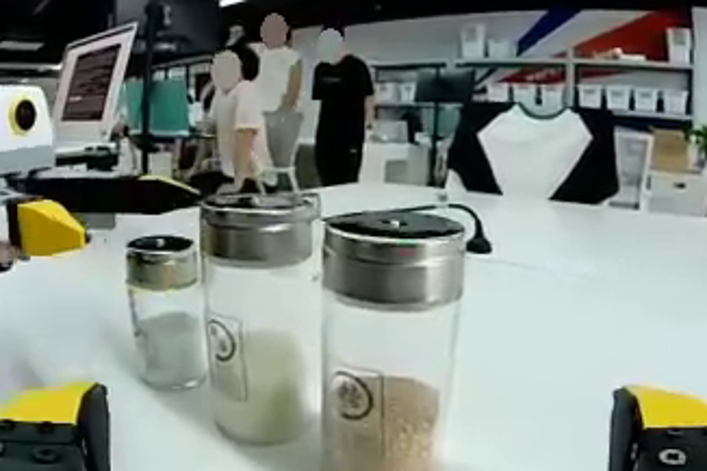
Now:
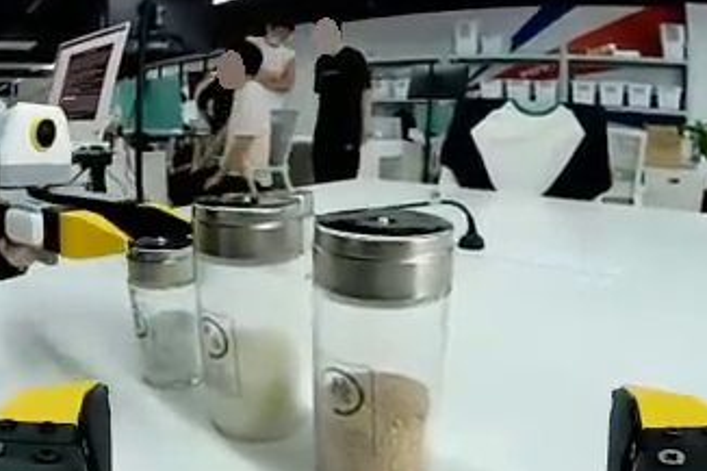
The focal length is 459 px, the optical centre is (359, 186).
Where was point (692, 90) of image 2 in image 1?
[698, 94]
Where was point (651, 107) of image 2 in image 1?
[657, 111]
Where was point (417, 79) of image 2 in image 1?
[423, 82]
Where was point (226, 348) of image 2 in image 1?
[233, 351]
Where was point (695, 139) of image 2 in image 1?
[701, 144]
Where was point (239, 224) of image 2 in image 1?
[248, 226]
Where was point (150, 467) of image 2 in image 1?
[155, 470]
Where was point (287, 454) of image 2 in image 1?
[293, 458]
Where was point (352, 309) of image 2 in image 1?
[362, 312]
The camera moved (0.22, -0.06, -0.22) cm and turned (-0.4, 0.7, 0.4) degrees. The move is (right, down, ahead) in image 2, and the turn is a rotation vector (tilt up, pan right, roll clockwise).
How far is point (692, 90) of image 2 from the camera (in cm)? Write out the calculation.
Match in image 1: (698, 94)
Lens distortion: too large to triangulate
Depth ≈ 370.0 cm
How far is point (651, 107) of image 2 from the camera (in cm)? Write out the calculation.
Match in image 1: (657, 111)
Lens distortion: too large to triangulate
Depth ≈ 394.5 cm
